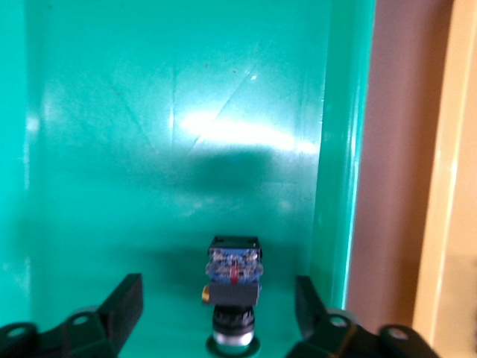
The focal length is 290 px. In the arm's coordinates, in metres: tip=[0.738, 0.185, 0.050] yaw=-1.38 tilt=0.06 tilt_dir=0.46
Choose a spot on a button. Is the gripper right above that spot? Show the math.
Button: at (233, 284)
Going straight down, the gripper lands at: (224, 269)
Error right in the image ≈ 0.006 m
Error up in the image ≈ -0.009 m
Image right, in the arm's axes = (cos(yaw), sin(yaw)) = (cos(-1.38), sin(-1.38)) = (0.190, -0.982)
Image up, in the arm's axes = (-sin(yaw), cos(yaw)) = (0.982, 0.190)
Move = error right × image right + error up × image up = 0.006 × (0.190, -0.982) + (-0.009) × (0.982, 0.190) = (-0.008, -0.008) m
Goal = tip + move = (0.738, 0.185) + (-0.008, -0.008) = (0.730, 0.177) m
Distance to move = √((-0.008)² + (-0.008)²) = 0.011 m
Lined up (within 0.02 m)? 0.011 < 0.02, so yes
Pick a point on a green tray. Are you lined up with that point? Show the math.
Green tray: at (149, 149)
Going straight down, the gripper lands at: (224, 269)
Error right in the image ≈ -0.054 m
Error up in the image ≈ 0.080 m
Image right, in the arm's axes = (cos(yaw), sin(yaw)) = (cos(-1.38), sin(-1.38)) = (0.190, -0.982)
Image up, in the arm's axes = (-sin(yaw), cos(yaw)) = (0.982, 0.190)
Move = error right × image right + error up × image up = -0.054 × (0.190, -0.982) + 0.080 × (0.982, 0.190) = (0.068, 0.068) m
Goal = tip + move = (0.738, 0.185) + (0.068, 0.068) = (0.806, 0.253) m
Distance to move = √(0.068² + 0.068²) = 0.096 m
Lined up (within 0.02 m)? 0.096 ≥ 0.02, so no
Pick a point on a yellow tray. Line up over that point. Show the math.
Yellow tray: at (447, 186)
Going straight down, the gripper lands at: (224, 269)
Error right in the image ≈ 0.144 m
Error up in the image ≈ 0.054 m
Image right, in the arm's axes = (cos(yaw), sin(yaw)) = (cos(-1.38), sin(-1.38)) = (0.190, -0.982)
Image up, in the arm's axes = (-sin(yaw), cos(yaw)) = (0.982, 0.190)
Move = error right × image right + error up × image up = 0.144 × (0.190, -0.982) + 0.054 × (0.982, 0.190) = (0.080, -0.131) m
Goal = tip + move = (0.738, 0.185) + (0.080, -0.131) = (0.818, 0.054) m
Distance to move = √(0.080² + (-0.131)²) = 0.153 m
Lined up to begin with (within 0.02 m)? 0.153 ≥ 0.02, so no
